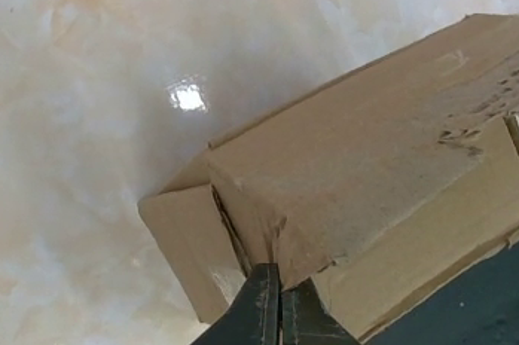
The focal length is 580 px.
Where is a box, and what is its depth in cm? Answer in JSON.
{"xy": [387, 180], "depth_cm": 13.0}
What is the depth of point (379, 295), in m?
0.178
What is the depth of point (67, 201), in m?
0.235
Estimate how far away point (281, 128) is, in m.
0.161
